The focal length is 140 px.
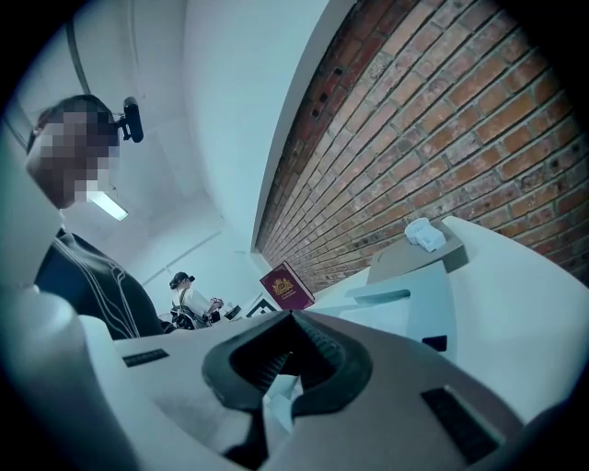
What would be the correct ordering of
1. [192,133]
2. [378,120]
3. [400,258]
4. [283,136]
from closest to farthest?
[400,258], [378,120], [283,136], [192,133]

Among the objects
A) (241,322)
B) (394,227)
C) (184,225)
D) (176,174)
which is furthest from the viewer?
(184,225)

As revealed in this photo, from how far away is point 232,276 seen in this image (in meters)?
2.217

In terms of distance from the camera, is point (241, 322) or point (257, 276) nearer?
point (241, 322)

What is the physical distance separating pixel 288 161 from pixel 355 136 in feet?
1.370

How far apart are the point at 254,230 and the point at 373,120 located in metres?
1.416

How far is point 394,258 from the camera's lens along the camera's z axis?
0.326m

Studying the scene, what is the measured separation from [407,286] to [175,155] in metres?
2.634

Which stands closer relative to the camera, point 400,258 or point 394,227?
point 400,258

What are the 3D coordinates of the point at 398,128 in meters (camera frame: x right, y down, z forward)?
(0.320, -0.332, 0.305)

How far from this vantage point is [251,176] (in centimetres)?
86.3

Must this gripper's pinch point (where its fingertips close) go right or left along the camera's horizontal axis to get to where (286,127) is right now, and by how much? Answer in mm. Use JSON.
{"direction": "left", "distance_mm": 30}

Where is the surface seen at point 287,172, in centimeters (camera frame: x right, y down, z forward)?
(-4.6, -38.7, 80.3)

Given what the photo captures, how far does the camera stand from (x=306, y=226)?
96.4 cm

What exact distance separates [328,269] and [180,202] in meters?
2.942

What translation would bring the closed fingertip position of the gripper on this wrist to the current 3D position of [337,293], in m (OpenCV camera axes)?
(0.164, 0.163, 0.378)

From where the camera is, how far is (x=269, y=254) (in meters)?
2.033

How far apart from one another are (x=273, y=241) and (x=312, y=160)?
3.660ft

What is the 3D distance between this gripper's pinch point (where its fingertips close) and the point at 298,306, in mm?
523

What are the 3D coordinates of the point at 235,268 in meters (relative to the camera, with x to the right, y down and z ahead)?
(-1.040, 0.562, 2.274)

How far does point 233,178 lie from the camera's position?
111.5 cm

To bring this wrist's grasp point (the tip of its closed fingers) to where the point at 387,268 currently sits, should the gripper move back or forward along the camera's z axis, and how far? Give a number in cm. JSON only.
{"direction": "forward", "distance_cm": 20.6}

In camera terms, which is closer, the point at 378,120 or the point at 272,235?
the point at 378,120

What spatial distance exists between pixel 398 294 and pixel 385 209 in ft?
1.207

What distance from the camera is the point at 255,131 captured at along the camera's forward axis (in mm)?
589

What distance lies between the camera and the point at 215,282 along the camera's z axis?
2095 mm

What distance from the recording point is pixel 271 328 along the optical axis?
0.083m
